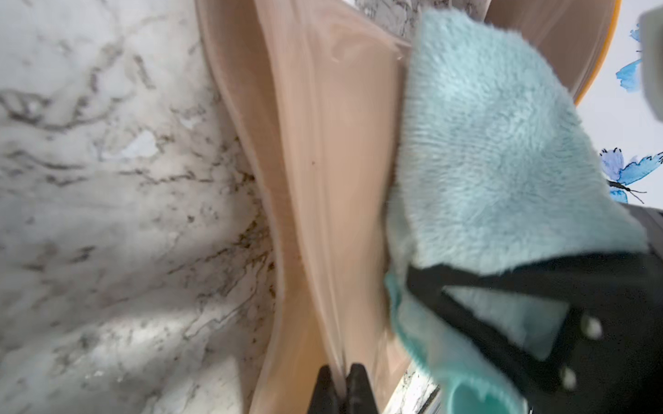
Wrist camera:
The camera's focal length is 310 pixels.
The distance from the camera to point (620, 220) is 99 mm.
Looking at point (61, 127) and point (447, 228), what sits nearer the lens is point (61, 127).
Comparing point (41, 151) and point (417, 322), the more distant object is point (417, 322).
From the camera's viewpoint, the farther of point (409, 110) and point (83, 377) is point (409, 110).
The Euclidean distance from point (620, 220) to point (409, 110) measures 75 mm.
